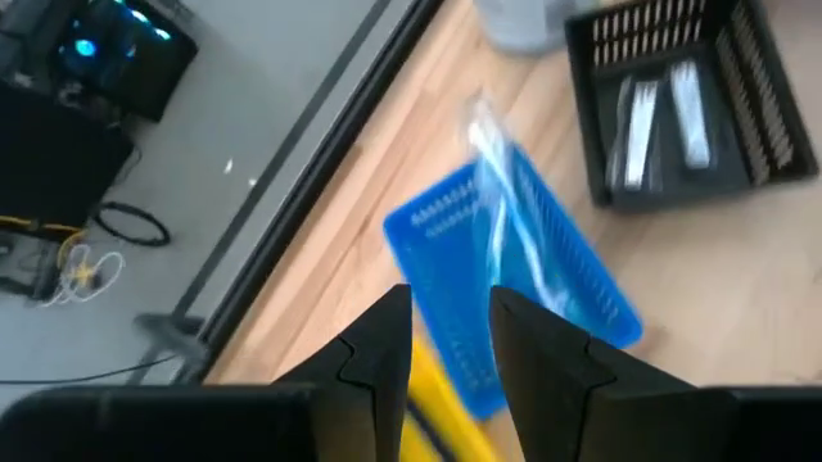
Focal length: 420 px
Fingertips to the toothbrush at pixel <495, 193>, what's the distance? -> 6.9 inches
